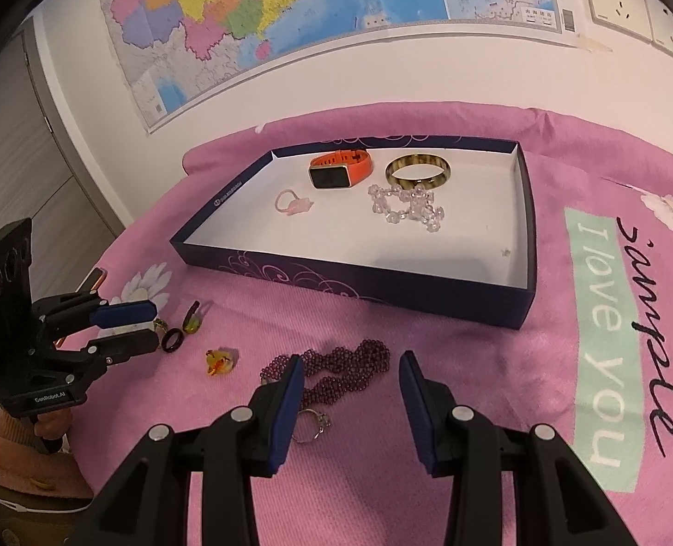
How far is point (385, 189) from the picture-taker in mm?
243

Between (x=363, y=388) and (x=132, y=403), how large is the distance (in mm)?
183

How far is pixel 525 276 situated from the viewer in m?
0.131

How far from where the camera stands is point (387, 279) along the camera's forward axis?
14.2 cm

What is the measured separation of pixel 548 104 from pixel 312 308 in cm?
35.2

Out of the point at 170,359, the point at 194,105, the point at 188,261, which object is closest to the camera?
the point at 170,359

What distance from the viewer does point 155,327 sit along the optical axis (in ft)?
0.678

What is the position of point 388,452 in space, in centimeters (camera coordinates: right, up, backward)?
(2.2, -7.9, -10.4)

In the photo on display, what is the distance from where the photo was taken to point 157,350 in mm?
193

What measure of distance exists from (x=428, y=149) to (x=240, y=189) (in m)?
0.216

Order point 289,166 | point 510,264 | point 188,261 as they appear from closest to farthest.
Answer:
point 510,264
point 188,261
point 289,166

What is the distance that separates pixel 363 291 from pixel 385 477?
0.326 ft

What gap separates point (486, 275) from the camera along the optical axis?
15.4 centimetres

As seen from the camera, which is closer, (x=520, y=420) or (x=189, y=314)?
(x=520, y=420)

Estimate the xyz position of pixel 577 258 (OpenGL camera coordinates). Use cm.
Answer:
(16.1, 1.4, -13.9)

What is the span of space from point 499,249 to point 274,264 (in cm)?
14.8

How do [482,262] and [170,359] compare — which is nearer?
[482,262]

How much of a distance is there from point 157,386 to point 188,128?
606 mm

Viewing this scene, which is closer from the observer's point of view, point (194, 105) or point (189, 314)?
point (189, 314)

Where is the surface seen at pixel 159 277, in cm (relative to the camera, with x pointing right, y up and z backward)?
(-19.7, -0.2, -27.0)

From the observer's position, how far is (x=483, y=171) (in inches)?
9.07

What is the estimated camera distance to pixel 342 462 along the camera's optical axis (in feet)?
0.348

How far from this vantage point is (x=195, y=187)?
45.7 centimetres
